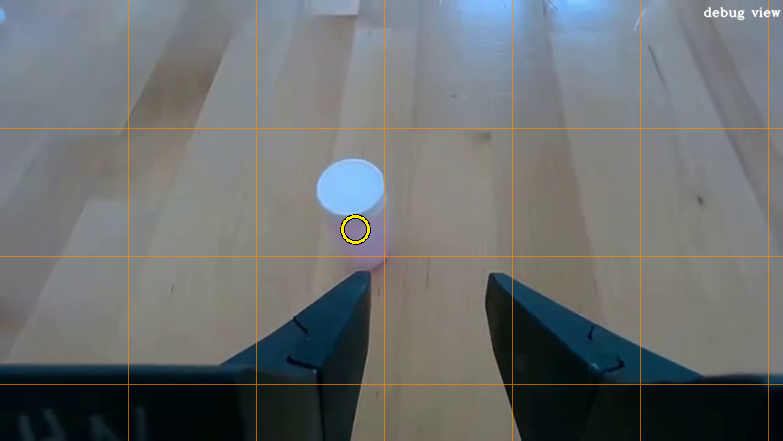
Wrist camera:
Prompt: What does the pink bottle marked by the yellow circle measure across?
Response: 0.025 metres.

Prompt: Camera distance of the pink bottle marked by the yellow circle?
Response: 0.161 metres.

